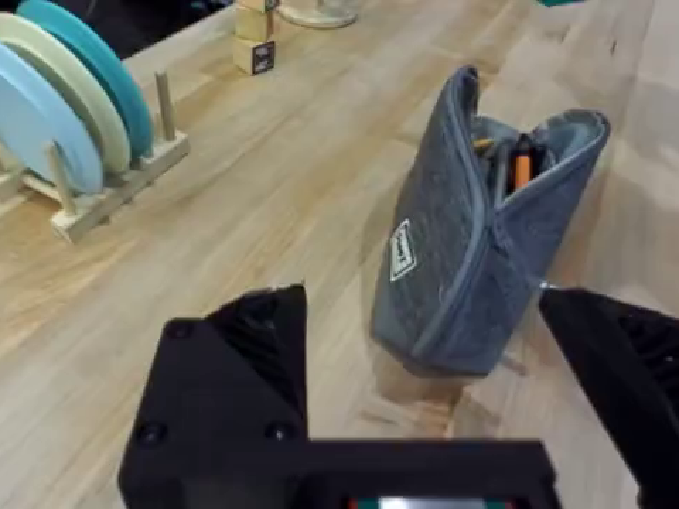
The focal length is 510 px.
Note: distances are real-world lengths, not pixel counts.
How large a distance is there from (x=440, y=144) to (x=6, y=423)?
282mm

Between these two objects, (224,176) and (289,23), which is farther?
(289,23)

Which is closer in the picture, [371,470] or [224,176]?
[371,470]

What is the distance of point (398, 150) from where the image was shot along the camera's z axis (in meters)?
0.455

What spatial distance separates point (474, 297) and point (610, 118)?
1.246 feet

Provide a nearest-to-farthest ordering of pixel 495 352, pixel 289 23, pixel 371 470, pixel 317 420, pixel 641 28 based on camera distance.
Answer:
pixel 371 470 < pixel 317 420 < pixel 495 352 < pixel 289 23 < pixel 641 28

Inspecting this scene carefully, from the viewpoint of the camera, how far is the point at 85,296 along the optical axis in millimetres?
308

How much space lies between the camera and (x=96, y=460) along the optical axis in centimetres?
24.5

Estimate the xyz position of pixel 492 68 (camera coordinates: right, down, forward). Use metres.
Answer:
(0.170, -0.207, 0.588)

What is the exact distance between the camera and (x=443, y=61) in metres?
0.582

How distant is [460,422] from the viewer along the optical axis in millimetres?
289

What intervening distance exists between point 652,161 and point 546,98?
12.2cm

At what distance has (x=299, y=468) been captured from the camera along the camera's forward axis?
0.297 ft

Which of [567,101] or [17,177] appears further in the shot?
[567,101]

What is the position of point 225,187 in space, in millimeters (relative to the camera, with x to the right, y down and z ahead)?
(-88, -52, 392)

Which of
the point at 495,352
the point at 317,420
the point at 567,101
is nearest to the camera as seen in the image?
the point at 317,420

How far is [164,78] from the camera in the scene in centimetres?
35.8

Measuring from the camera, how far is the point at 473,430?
0.941 ft

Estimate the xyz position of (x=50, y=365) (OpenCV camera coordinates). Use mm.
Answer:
(-159, 61, 274)

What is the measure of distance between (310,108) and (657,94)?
15.68 inches

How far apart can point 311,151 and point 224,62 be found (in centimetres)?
16.3

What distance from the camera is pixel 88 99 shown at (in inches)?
11.45

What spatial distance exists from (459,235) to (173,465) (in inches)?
8.07
